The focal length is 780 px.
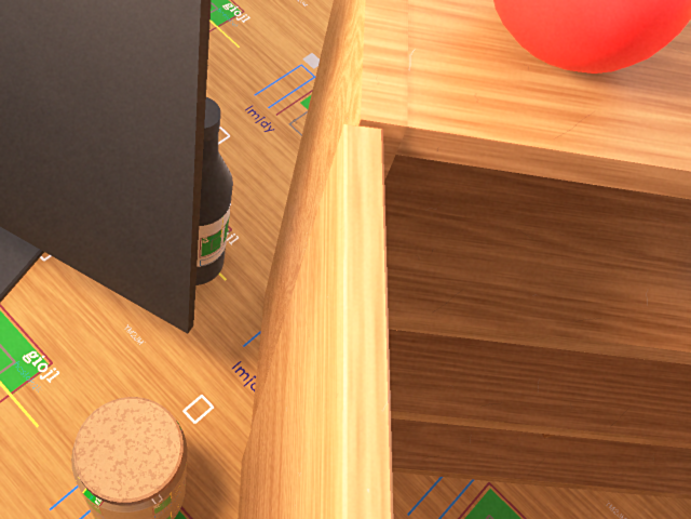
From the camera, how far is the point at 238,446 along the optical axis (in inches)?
27.39

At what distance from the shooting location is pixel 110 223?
494mm

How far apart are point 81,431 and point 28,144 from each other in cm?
20.1

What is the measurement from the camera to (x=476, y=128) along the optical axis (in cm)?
28.1

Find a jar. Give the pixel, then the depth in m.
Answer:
(131, 461), 0.533 m

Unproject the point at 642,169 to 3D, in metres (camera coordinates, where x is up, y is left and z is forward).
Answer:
(0.034, -0.111, 0.291)

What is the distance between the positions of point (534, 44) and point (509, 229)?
0.19 meters

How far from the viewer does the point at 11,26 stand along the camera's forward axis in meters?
0.37

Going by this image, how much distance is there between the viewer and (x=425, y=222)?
44.7cm

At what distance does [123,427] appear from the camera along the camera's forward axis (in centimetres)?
54.3

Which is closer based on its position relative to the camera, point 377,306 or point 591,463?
point 377,306

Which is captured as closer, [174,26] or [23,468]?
[174,26]

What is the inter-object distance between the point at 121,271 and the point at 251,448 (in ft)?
0.53

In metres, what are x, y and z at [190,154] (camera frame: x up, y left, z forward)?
(0.052, 0.077, 0.385)

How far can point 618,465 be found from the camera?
0.74 meters

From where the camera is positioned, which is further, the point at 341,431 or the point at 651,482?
the point at 651,482

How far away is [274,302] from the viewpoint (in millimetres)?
603

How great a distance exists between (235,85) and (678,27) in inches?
26.54
